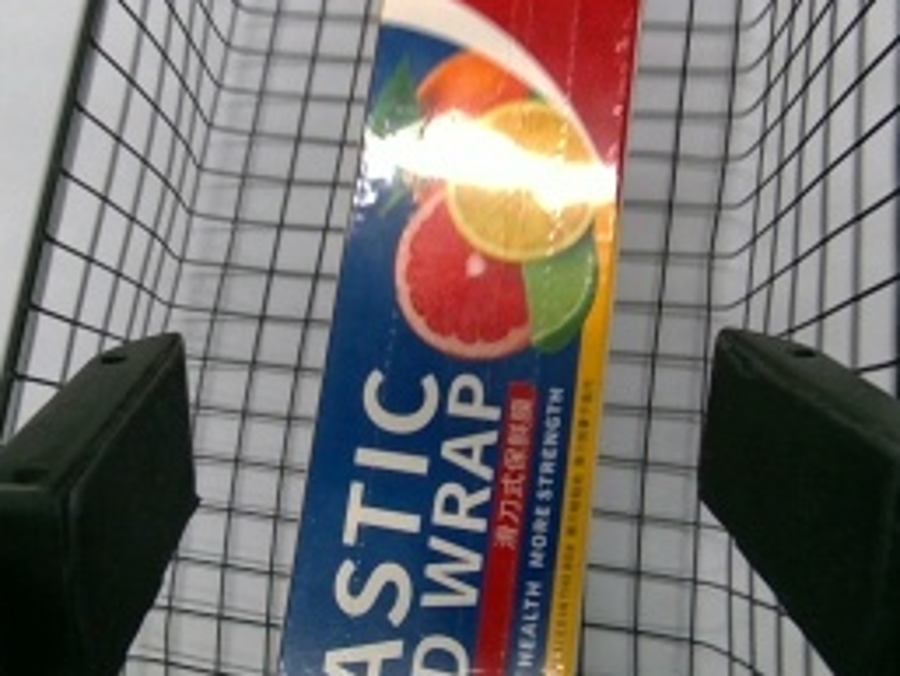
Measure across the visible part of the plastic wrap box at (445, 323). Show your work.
True size ~ 5.0 cm
Edges: (334, 311), (609, 342)
Size in pixels = sqrt((609 - 334)**2 + (342 - 311)**2) = 277 px
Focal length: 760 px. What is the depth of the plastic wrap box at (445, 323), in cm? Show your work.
Distance from the camera = focal length * true size / size in pixels = 760 * 5.0 / 277 = 13.7 cm
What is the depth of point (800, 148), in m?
0.190
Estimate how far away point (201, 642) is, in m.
0.195
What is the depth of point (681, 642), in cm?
17.8
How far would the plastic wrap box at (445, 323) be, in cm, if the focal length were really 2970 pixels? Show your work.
Distance from the camera = focal length * true size / size in pixels = 2970 * 5.0 / 277 = 53.6 cm
